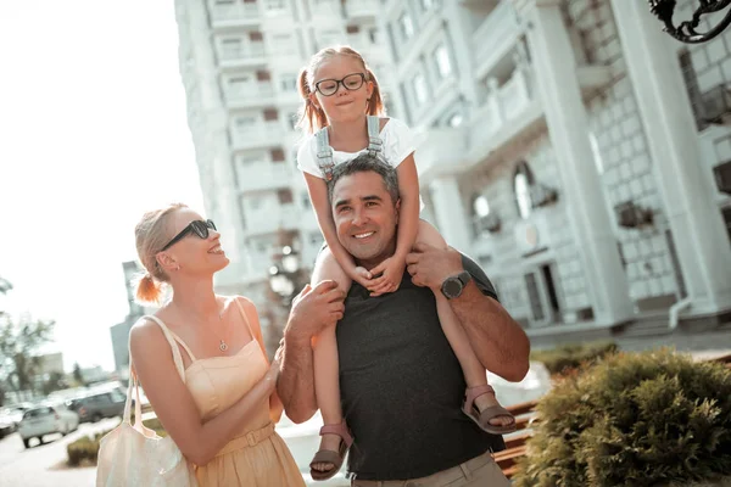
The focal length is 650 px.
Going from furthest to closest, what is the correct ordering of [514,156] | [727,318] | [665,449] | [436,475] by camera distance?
[514,156]
[727,318]
[665,449]
[436,475]

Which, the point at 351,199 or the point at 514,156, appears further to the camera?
the point at 514,156

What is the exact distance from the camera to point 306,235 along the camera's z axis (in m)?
31.8

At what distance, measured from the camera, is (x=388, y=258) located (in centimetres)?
240

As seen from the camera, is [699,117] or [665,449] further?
[699,117]

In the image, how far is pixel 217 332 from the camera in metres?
2.59

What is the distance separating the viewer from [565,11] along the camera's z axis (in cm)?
1588

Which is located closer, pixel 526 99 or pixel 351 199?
pixel 351 199

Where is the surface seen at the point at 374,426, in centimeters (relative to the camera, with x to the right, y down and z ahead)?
(3, 65, 230)

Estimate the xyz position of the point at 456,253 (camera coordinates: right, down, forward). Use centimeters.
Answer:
(33, 4, 236)

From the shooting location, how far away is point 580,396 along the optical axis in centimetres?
389

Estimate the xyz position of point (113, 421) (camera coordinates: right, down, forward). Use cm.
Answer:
(-218, 155, 561)

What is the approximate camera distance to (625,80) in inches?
551

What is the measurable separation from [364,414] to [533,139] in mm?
15928

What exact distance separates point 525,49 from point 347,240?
46.7ft

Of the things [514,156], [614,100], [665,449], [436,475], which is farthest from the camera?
[514,156]

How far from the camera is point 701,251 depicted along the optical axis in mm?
11070

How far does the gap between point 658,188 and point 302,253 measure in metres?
20.2

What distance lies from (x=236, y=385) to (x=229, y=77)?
32.4 m

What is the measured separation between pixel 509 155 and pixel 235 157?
58.5 feet

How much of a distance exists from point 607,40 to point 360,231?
1426 cm

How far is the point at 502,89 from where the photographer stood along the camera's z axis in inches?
641

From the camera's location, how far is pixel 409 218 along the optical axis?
251 centimetres
